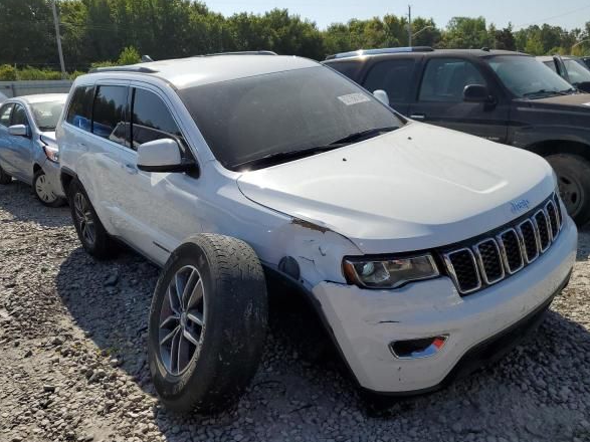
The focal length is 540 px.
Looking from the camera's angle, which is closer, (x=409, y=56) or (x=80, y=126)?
(x=80, y=126)

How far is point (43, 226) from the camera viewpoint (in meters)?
6.63

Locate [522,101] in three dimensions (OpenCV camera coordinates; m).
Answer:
(2.34, -1.23, 5.48)

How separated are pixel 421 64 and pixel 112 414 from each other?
5137 millimetres

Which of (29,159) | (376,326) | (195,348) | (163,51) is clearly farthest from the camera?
(163,51)

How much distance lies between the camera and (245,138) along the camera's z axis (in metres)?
3.25

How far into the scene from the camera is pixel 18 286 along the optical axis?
471 centimetres

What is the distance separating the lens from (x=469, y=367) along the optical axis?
7.96 feet

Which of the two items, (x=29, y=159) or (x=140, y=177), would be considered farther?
(x=29, y=159)

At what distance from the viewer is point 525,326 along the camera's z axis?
2616 millimetres

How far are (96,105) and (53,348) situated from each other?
2.09 meters

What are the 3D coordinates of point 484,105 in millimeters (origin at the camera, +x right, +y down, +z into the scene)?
(2030, -1230, 5695)

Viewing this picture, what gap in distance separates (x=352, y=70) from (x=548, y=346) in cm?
466

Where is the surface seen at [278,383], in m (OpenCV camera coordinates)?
(-0.09, 0.89, 2.97)

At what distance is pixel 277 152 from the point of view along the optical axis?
10.5 feet

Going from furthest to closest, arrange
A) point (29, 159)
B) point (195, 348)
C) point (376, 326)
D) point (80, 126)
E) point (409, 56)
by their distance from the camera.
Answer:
point (29, 159)
point (409, 56)
point (80, 126)
point (195, 348)
point (376, 326)

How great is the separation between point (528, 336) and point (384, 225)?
103 centimetres

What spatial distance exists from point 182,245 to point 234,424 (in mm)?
950

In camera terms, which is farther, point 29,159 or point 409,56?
point 29,159

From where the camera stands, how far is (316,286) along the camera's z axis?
94.0 inches

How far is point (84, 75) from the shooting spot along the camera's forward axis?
201 inches

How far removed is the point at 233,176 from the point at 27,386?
1794mm

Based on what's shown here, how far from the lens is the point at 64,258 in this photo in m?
5.38
